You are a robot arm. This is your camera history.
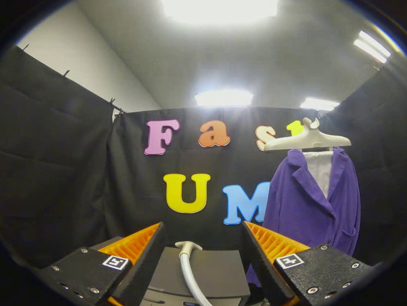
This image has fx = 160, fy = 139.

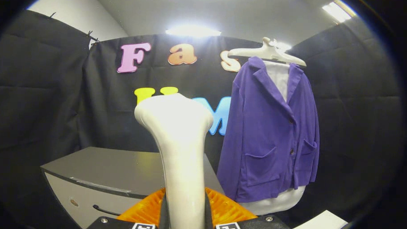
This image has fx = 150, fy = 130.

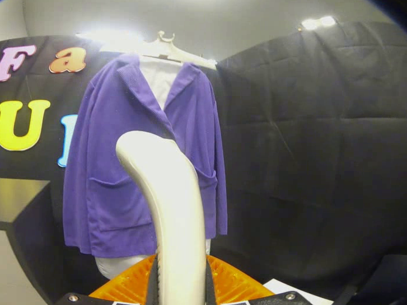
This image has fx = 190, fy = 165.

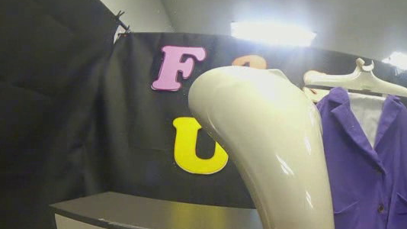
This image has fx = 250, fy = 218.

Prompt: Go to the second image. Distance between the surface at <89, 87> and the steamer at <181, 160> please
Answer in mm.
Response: 1126 millimetres.

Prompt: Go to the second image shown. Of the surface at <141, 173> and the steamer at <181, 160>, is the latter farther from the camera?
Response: No.

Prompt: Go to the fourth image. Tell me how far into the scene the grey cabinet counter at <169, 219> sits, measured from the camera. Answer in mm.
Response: 534 millimetres.

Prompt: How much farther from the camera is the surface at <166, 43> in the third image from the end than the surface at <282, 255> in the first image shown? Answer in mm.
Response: 995 millimetres.

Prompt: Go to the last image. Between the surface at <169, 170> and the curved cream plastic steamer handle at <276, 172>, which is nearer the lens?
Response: The curved cream plastic steamer handle at <276, 172>.

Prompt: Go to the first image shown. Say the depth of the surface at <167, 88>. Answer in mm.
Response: 2504 millimetres.

